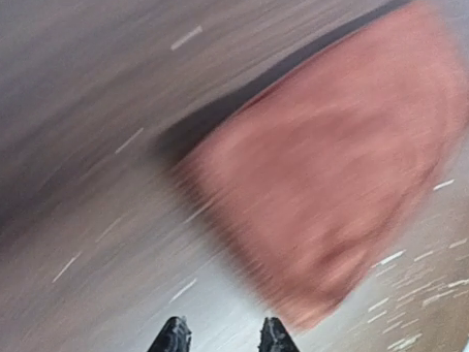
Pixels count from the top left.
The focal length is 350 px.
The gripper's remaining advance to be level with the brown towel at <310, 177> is 14.4 centimeters.
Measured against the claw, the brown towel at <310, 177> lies right.
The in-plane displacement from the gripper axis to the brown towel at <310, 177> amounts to 6.0 centimeters to the right and 2.4 centimeters down.
